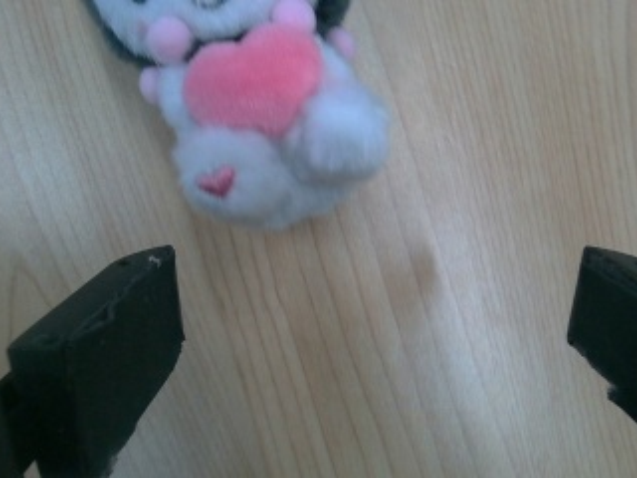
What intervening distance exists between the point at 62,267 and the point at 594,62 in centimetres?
19.4

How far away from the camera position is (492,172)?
147mm

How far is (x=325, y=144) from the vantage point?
0.093 m

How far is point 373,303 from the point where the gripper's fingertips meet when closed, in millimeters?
37

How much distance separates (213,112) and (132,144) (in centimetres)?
6.1

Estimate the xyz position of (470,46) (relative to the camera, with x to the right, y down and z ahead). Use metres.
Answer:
(0.053, -0.066, 0.147)

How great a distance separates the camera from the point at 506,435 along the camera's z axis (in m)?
0.146

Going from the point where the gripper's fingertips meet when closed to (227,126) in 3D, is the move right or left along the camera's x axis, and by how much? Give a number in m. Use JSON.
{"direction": "left", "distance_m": 0.033}

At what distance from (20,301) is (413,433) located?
0.135 m

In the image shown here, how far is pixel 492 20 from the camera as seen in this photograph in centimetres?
14.7

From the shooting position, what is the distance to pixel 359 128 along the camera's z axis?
93 millimetres

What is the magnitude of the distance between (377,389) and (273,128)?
9.5 cm

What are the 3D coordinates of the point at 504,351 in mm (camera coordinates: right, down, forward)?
(64, 39, 146)

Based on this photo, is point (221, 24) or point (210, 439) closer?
point (221, 24)

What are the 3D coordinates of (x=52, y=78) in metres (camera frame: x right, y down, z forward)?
(-0.086, -0.052, 0.142)

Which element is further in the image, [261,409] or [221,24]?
[261,409]

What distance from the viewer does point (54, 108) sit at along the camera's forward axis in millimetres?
142

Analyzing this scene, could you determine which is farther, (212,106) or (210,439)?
(210,439)

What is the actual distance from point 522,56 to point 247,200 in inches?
4.51

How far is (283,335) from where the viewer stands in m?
0.144

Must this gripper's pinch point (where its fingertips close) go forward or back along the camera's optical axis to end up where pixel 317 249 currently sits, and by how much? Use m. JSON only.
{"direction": "forward", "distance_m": 0.033}

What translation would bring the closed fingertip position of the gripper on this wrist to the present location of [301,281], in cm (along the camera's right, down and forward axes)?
(-1.9, 0.8, 3.2)

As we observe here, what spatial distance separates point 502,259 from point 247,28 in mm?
108

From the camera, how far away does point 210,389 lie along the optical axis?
143 millimetres

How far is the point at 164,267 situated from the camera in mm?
86
